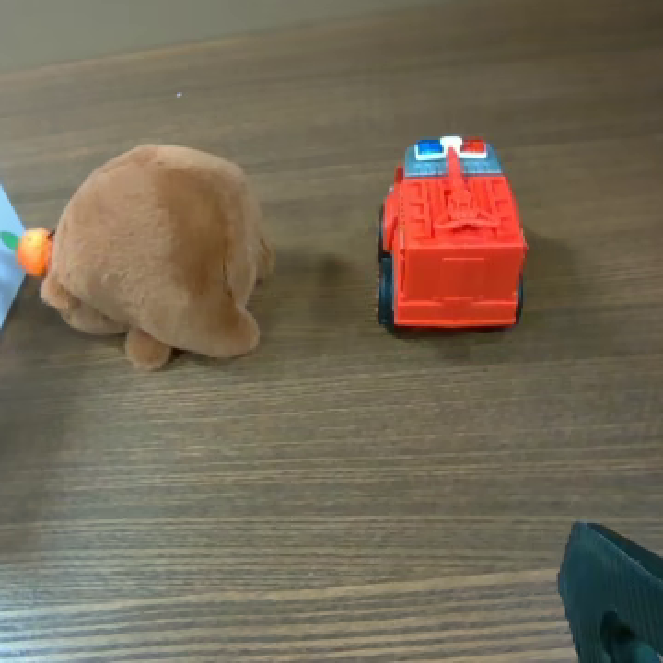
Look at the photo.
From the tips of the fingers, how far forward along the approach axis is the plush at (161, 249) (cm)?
Approx. 17.2 cm.
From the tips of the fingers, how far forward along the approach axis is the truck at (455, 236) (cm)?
Approx. 15.7 cm.
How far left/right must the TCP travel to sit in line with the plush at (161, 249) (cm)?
About 4.7 cm to the left, I think.
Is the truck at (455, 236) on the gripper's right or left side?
That's right.
